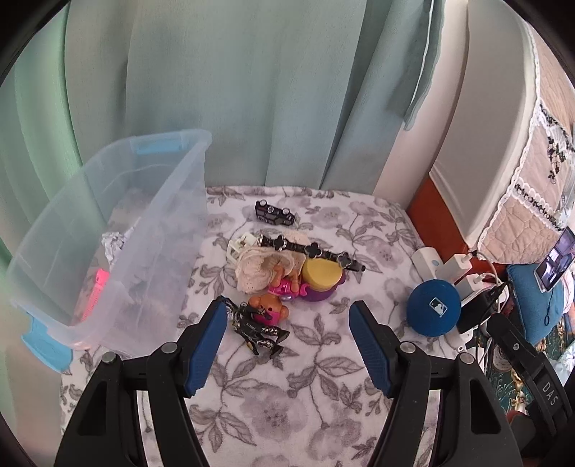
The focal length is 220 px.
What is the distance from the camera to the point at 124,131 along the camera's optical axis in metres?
0.265

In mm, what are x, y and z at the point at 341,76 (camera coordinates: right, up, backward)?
(75, 236, -232)

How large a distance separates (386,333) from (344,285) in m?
0.228

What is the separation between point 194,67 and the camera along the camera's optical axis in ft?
0.680

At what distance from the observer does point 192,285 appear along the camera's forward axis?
0.939 ft

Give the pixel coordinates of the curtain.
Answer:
(252,90)

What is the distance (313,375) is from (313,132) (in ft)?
1.127

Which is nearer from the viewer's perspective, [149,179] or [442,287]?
[442,287]

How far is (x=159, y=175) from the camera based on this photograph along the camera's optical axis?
12.04 inches

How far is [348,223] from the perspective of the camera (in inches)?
15.35

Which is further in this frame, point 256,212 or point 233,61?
point 256,212

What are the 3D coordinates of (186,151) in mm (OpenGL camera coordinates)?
(-147, 140, -277)

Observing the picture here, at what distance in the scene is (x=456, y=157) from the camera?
10.80 inches

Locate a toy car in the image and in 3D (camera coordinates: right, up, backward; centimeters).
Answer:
(275, 214), at (-1.8, 5.1, -35.4)

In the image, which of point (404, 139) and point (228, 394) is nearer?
point (228, 394)

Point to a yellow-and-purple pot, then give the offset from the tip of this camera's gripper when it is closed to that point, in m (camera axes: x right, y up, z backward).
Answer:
(322, 282), offset (0.039, -0.005, -0.110)

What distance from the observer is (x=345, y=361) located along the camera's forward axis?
0.234 m

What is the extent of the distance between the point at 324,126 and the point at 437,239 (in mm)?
285

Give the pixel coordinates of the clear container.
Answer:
[119,230]

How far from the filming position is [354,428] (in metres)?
0.177

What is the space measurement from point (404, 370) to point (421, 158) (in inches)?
17.77

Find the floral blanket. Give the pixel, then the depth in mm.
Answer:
[288,395], 204 mm
